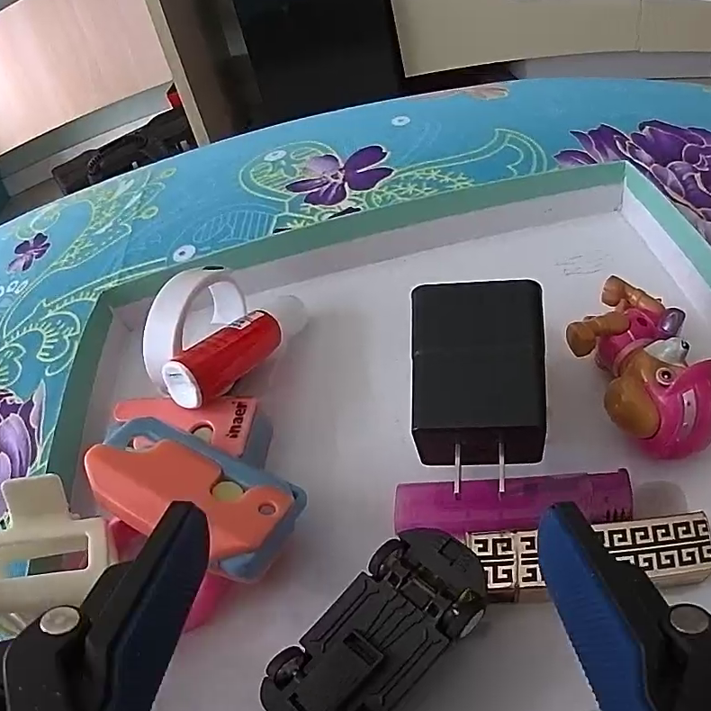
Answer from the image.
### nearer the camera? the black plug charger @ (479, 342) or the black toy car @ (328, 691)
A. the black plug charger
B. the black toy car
B

